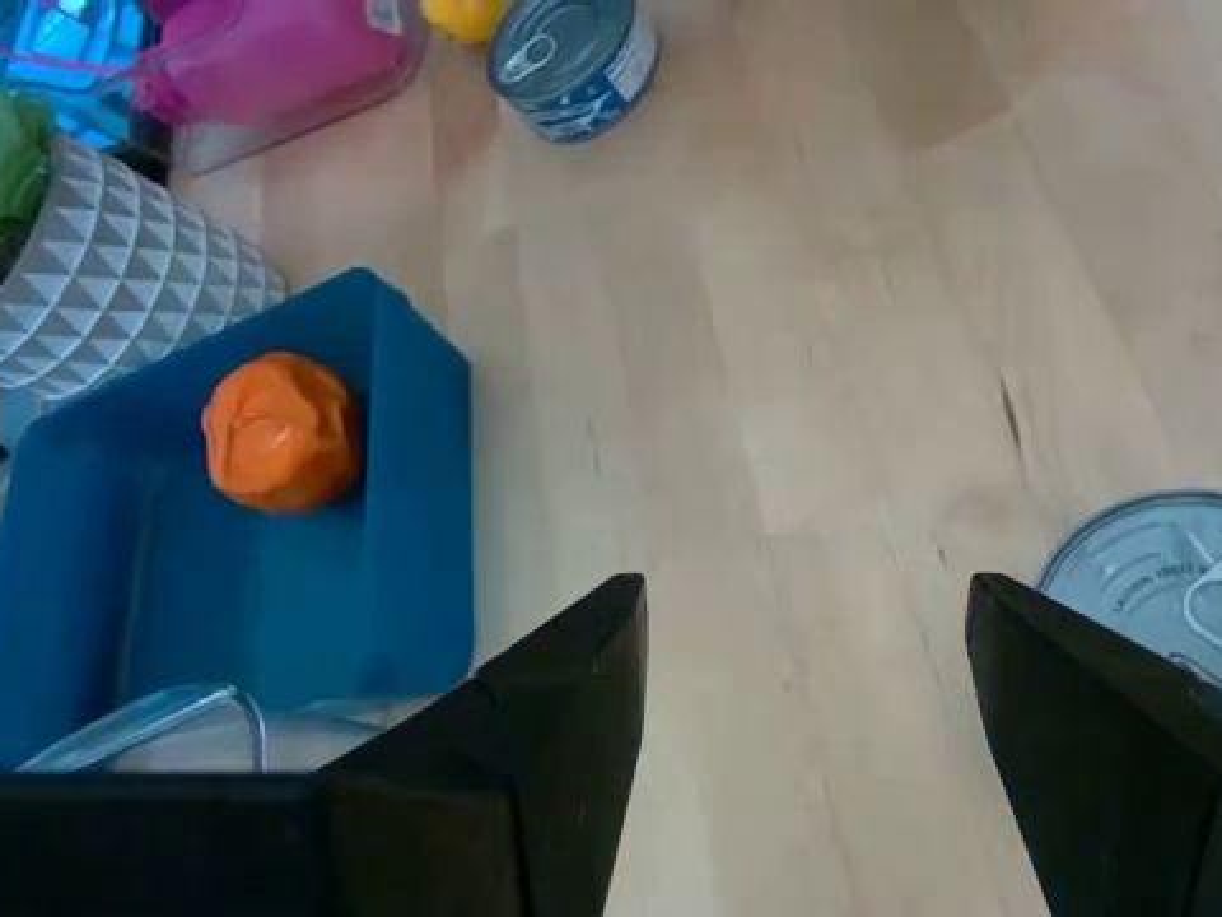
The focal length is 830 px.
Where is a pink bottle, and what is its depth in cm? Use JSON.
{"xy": [263, 62], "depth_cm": 49.8}
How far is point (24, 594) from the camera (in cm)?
41.1
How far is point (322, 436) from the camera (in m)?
0.38
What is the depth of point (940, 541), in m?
0.29
